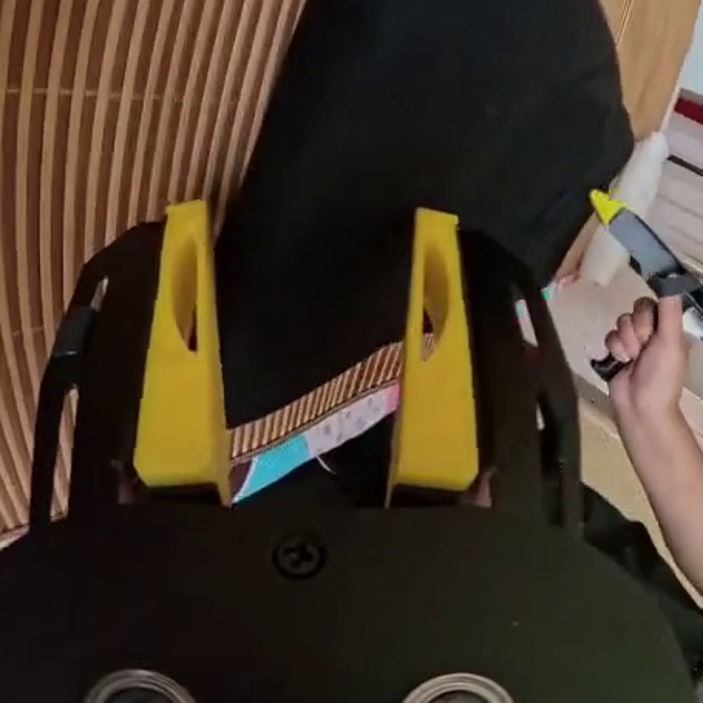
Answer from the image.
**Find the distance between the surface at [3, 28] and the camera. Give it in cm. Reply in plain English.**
About 6.8 cm.

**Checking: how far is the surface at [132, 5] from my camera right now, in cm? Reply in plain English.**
Looks like 8.7 cm.

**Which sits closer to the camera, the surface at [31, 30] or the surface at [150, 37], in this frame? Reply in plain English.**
Pretty sure it's the surface at [31, 30].

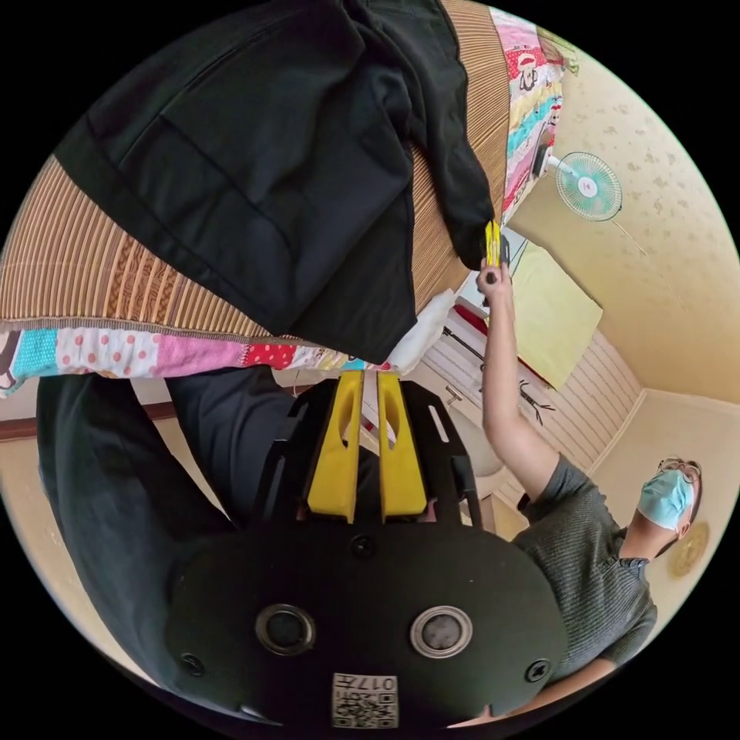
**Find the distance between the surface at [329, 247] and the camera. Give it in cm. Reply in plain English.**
About 22.2 cm.

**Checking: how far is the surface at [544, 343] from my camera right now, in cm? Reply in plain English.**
Looks like 141.3 cm.

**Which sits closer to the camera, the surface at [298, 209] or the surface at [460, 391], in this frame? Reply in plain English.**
Pretty sure it's the surface at [298, 209].

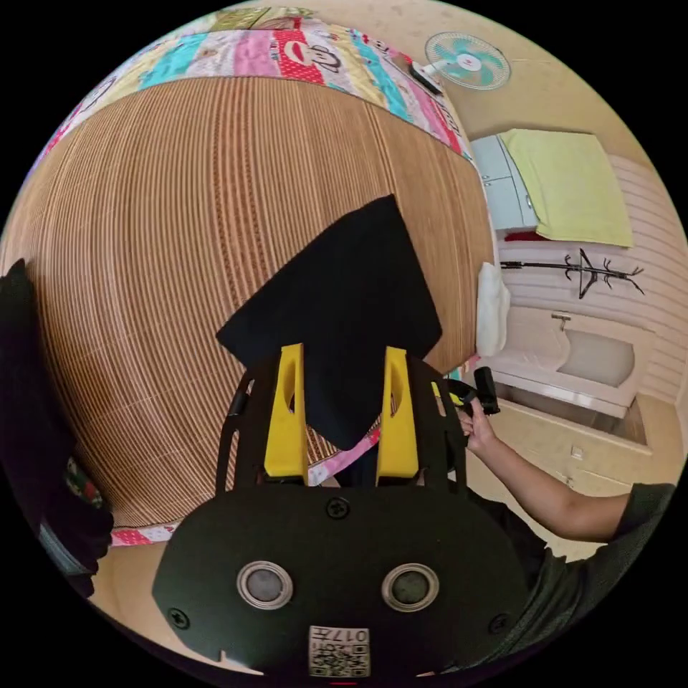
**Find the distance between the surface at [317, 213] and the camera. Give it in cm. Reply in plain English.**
About 26.2 cm.

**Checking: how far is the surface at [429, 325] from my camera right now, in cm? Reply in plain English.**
Looks like 44.7 cm.

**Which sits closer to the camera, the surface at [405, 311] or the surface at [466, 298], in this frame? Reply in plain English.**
Pretty sure it's the surface at [405, 311].

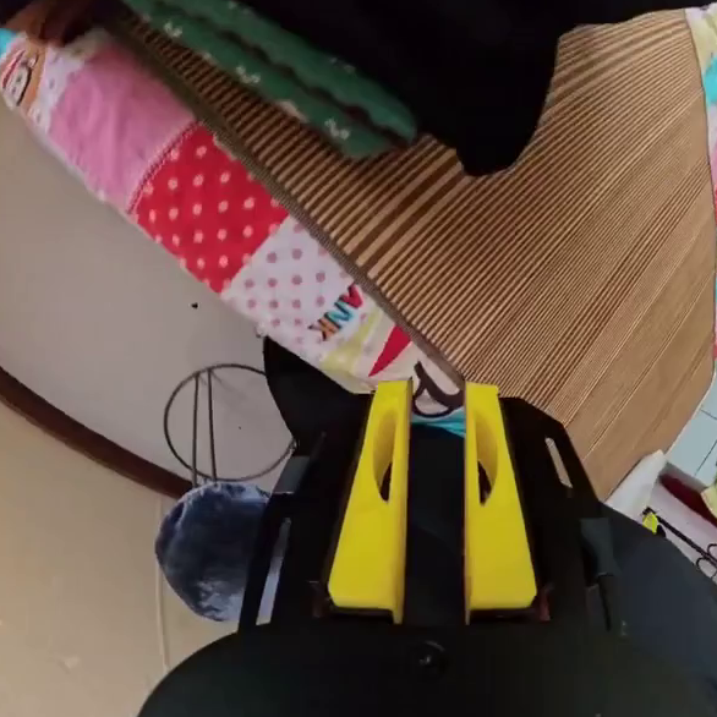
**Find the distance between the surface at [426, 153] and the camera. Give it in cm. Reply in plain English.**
About 27.3 cm.

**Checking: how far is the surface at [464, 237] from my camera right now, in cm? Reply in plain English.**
Looks like 31.8 cm.

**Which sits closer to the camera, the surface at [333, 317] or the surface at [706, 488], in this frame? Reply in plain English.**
Pretty sure it's the surface at [333, 317].

